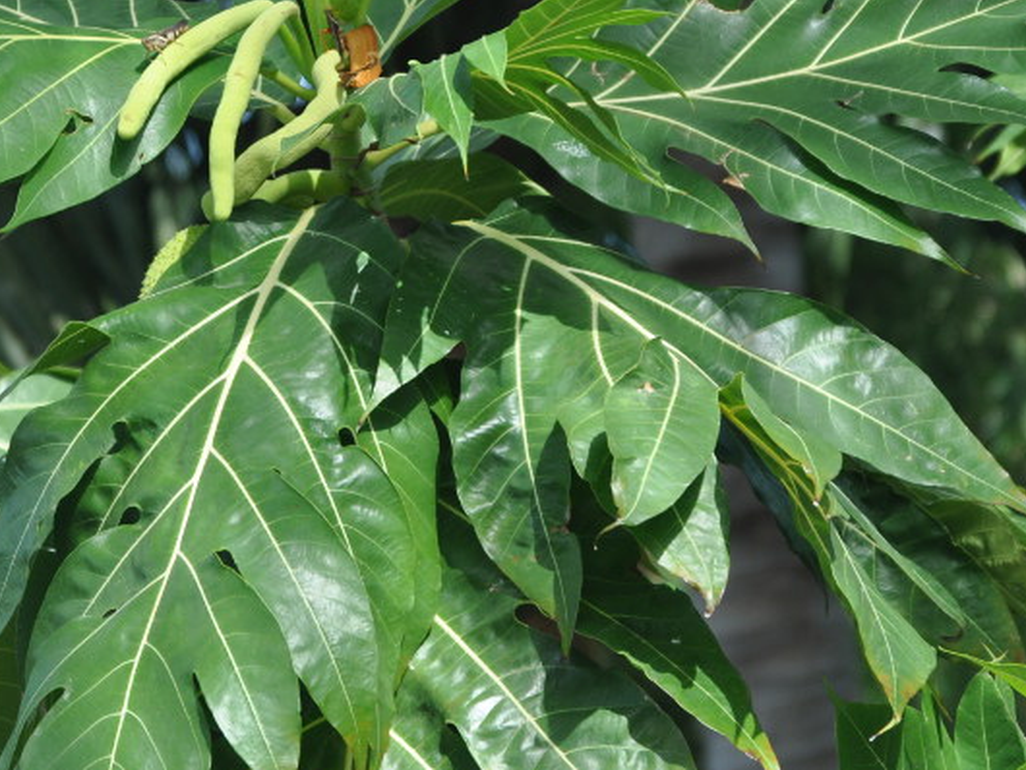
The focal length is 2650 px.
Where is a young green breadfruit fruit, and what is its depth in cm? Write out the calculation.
Position in the image: (239, 103)
Opposite edges: (211, 217), (271, 4)
Size in pixels = √((271 − 211)² + (217 − 4)²) = 221 px
Real size ≈ 15.1 cm
Depth = focal length × real size ÷ size in pixels = 2650 × 15.1 ÷ 221 = 181.1 cm
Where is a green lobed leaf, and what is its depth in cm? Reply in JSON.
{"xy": [717, 345], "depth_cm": 181.4}
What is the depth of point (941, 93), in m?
1.86
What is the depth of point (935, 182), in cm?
182.7
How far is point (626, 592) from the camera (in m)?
1.78
